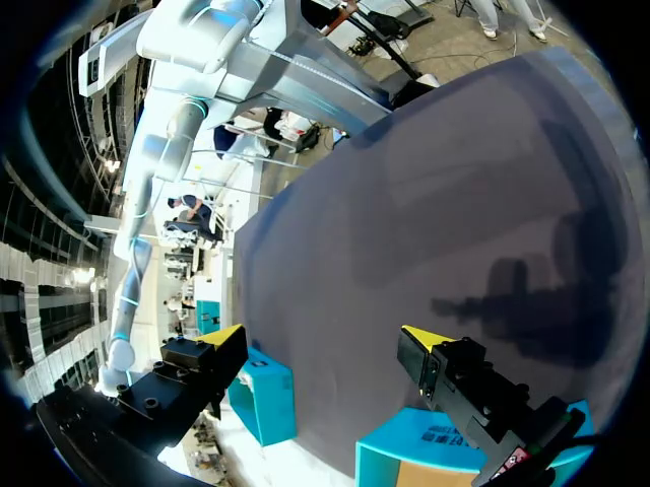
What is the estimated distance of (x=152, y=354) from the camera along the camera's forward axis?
482.8cm

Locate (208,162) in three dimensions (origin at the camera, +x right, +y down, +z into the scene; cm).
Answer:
(-207.3, -155.1, 328.2)

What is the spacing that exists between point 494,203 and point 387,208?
0.714 ft

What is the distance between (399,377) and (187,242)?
4.764m

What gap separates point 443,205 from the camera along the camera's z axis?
32.8 centimetres

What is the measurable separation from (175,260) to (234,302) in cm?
546.6

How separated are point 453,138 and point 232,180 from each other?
4.373m

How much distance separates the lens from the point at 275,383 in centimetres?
56.4

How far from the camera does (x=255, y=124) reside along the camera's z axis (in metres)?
2.816

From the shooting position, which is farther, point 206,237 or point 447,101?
point 206,237

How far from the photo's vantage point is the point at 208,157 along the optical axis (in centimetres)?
316.1

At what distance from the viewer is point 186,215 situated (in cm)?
370.6

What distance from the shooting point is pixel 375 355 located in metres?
0.394

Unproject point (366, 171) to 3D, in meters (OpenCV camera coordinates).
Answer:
(0.102, -0.181, 0.480)

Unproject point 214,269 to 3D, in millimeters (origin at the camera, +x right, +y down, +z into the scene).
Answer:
(-1015, 198, 1832)

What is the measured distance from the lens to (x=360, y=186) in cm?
49.1

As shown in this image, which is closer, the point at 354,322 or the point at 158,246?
the point at 354,322

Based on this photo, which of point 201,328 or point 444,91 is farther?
point 201,328

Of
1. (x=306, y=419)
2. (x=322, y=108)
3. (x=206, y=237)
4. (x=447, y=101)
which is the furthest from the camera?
(x=206, y=237)

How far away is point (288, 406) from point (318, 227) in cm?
59.4

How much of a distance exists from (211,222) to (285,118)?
223.1 cm

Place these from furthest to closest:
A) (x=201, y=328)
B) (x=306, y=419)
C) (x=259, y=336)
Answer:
1. (x=201, y=328)
2. (x=259, y=336)
3. (x=306, y=419)

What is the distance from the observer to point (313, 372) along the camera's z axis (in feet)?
1.750
